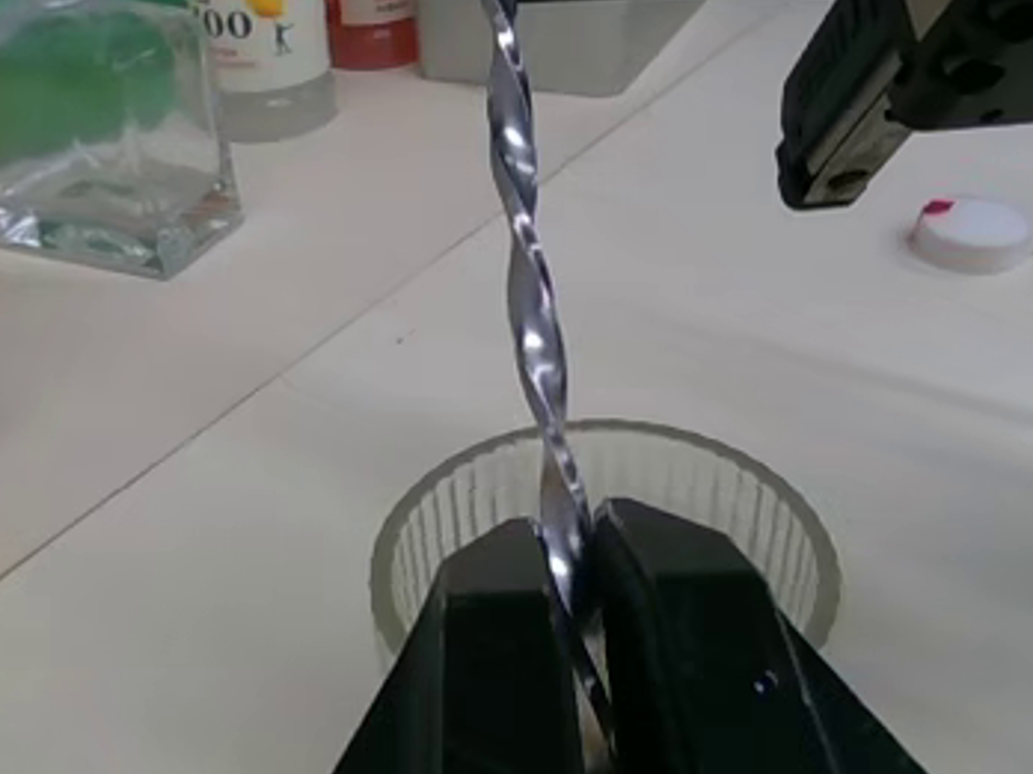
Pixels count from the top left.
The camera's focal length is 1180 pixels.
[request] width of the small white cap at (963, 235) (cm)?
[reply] 3.9 cm
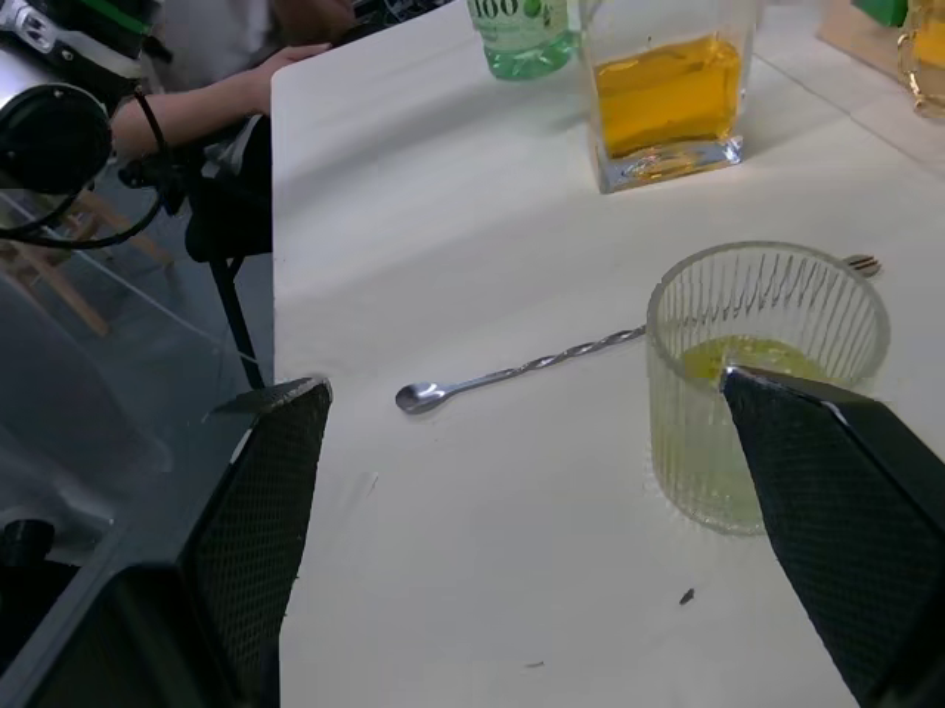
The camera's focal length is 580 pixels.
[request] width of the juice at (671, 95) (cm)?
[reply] 7.8 cm
